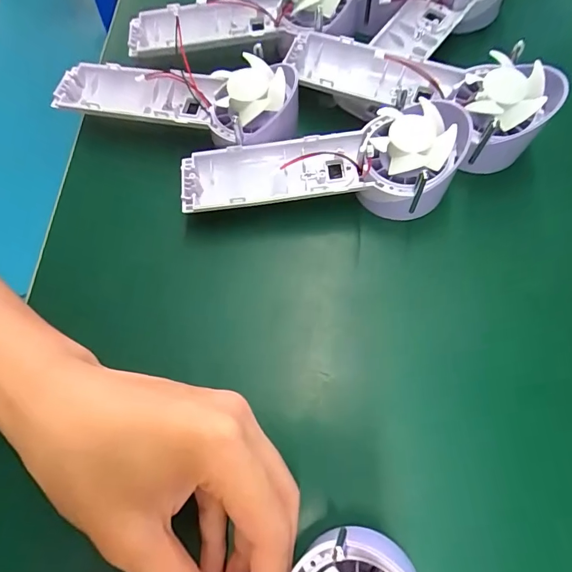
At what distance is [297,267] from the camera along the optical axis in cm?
27.4

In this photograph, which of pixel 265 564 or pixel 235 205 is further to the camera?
pixel 235 205

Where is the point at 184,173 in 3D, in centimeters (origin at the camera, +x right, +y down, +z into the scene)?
(-6.6, -7.3, 26.5)

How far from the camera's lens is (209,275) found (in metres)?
0.290

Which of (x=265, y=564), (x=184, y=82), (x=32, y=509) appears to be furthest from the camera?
(x=184, y=82)

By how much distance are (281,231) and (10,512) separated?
0.234 metres

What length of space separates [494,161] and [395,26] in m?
0.138

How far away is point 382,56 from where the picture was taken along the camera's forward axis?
11.20 inches

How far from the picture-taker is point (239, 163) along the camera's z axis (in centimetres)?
27.2

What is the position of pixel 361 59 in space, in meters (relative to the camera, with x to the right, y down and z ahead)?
(0.054, -0.162, 0.292)

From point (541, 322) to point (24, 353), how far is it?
292 millimetres

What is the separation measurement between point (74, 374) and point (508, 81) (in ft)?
0.964

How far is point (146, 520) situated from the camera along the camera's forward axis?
16.2 centimetres

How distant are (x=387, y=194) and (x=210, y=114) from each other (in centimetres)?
13.4

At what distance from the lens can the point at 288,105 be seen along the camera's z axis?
0.838 ft

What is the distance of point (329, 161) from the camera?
0.267 metres

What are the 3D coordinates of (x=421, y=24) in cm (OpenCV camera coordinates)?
(10.5, -20.3, 31.9)

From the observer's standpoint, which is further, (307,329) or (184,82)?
(184,82)

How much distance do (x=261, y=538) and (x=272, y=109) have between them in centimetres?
23.6

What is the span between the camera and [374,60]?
0.287 m

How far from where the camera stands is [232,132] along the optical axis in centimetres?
26.6

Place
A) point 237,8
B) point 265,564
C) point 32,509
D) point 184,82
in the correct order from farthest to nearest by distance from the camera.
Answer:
point 237,8, point 184,82, point 32,509, point 265,564

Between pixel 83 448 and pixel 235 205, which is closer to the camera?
pixel 83 448
